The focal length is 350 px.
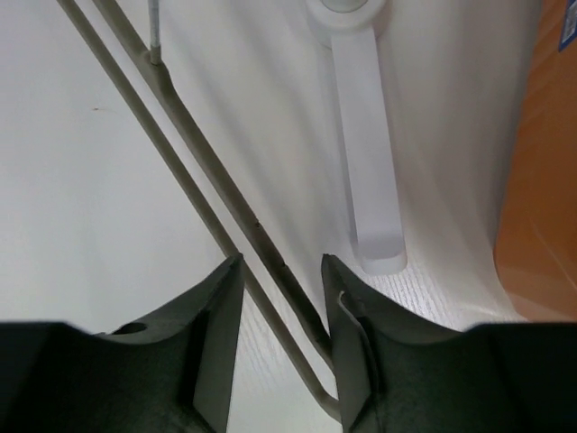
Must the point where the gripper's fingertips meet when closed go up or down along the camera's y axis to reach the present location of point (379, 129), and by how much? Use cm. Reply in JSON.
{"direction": "up", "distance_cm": 7.8}

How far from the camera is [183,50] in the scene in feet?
0.89

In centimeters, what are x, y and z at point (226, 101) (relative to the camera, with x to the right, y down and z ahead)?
(-4.7, -8.9, 26.4)

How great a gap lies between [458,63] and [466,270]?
0.465 feet

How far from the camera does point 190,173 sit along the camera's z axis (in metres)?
0.27

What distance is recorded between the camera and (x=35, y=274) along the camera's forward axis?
0.28 meters

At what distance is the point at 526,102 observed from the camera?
20.6 cm

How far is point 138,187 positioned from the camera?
0.891 feet

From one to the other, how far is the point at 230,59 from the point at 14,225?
8.78 inches

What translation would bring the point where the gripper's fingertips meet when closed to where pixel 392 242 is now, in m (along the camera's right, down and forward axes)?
(0.066, -0.005, 0.071)

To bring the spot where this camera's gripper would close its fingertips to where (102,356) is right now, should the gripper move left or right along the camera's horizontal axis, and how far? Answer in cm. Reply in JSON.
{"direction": "left", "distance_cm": 2.0}

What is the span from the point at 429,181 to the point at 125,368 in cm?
23.2

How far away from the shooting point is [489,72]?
0.777ft

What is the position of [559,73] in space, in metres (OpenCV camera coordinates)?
(0.131, -0.071, 0.170)

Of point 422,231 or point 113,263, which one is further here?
point 113,263

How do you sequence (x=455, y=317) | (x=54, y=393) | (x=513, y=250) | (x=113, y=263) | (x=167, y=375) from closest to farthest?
(x=54, y=393) → (x=167, y=375) → (x=513, y=250) → (x=455, y=317) → (x=113, y=263)

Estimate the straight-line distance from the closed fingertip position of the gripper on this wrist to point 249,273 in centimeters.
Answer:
11.1

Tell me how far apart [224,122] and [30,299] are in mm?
214

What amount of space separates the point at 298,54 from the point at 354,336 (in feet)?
0.76

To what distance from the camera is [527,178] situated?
0.591 ft

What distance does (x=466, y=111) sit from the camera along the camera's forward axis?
23.8 centimetres

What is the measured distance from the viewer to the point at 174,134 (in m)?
0.27

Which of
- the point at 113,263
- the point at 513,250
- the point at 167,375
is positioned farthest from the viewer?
the point at 113,263

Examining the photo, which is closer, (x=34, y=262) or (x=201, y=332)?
(x=201, y=332)

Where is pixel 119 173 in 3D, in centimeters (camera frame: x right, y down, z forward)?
(-13.4, -3.6, 27.5)

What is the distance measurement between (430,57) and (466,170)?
0.08 meters
